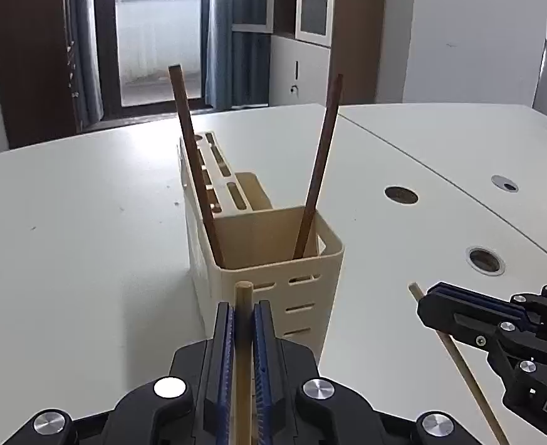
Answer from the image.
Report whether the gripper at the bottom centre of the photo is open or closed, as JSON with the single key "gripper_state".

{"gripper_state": "closed"}

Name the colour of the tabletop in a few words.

White

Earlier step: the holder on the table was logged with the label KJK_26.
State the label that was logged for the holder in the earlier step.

The holder was logged with the label KJK_26.

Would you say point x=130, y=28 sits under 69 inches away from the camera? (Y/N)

N

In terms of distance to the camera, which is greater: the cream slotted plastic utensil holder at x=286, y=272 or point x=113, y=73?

Point x=113, y=73

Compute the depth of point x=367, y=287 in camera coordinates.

About 17.1 inches

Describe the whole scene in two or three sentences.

A black gripper at the bottom of the view holds a light wooden stick upright in front of a cream slotted holder on a white table. Two dark brown sticks stand in the holder, and part of another black robotic device with a light stick is visible at the right. Behind the table are a doorway, blue-grey curtains and cabinets.

